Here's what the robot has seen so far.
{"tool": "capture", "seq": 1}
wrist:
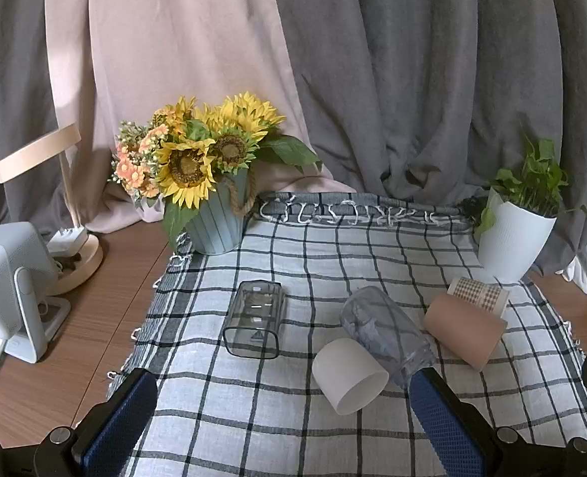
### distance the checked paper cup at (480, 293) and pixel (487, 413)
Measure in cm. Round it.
17 centimetres

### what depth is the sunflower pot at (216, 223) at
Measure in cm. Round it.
50 centimetres

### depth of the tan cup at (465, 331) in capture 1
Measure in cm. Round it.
32 centimetres

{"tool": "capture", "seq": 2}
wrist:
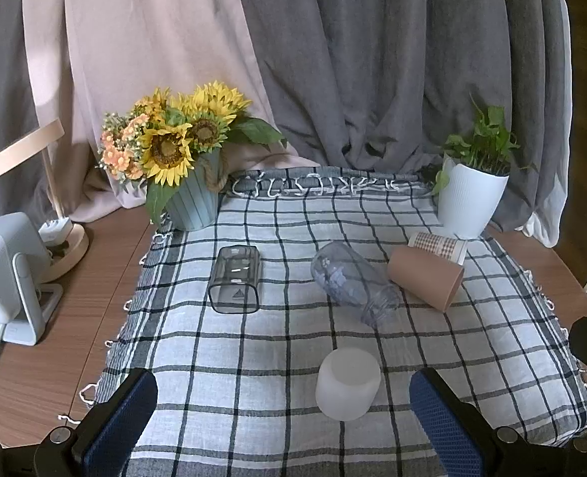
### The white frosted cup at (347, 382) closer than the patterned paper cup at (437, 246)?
yes

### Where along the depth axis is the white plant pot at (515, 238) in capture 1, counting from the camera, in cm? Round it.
43 centimetres

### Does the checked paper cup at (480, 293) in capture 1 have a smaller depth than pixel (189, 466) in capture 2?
no

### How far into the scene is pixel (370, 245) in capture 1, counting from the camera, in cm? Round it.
56 centimetres

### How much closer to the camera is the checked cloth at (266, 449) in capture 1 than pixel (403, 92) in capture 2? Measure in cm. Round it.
26 centimetres

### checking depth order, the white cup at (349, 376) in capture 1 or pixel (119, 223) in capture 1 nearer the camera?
the white cup at (349, 376) in capture 1

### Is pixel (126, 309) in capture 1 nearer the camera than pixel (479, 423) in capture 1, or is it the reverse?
pixel (479, 423) in capture 1

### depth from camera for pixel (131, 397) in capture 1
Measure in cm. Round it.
8 centimetres

